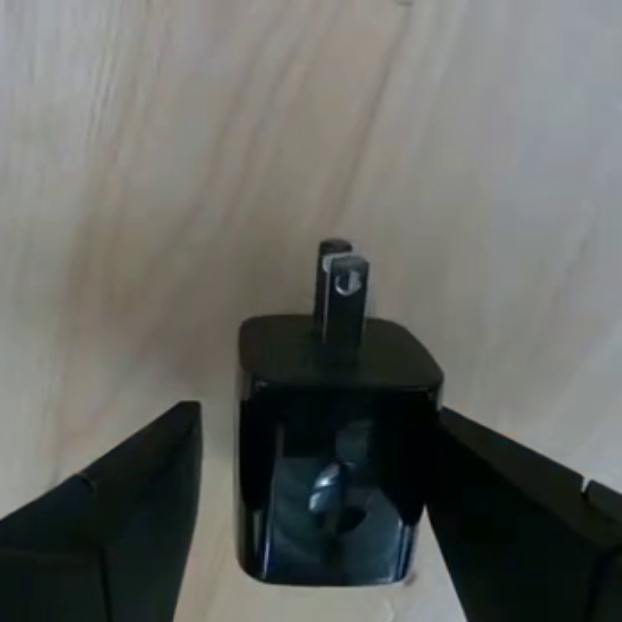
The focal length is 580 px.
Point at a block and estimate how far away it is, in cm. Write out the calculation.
Position in the image: (338, 445)
Edges: (240, 412), (437, 412)
Span in pixels = 437 - 240 = 197 px
Actual span: about 3.1 cm
Depth = focal length * actual span / span in pixels = 580 * 3.1 / 197 = 9.1 cm
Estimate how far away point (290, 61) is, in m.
0.103
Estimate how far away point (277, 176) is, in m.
0.110
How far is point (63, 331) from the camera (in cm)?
11.8
